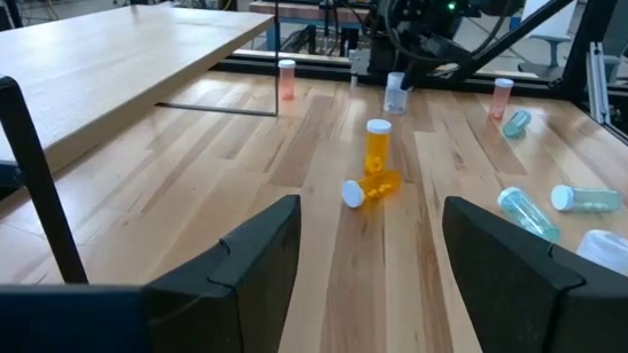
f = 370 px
### How far ahead of your fingertips is the orange bottle at column 378, row 144, counting only the way the gripper faces in centimeters? Reply in plain English.
The forward offset of the orange bottle at column 378, row 144 from the gripper's fingertips along the gripper's axis is 29.7 cm.

### am I lined up on the orange bottle at column 378, row 144 to within 4 cm
Answer yes or no.
No

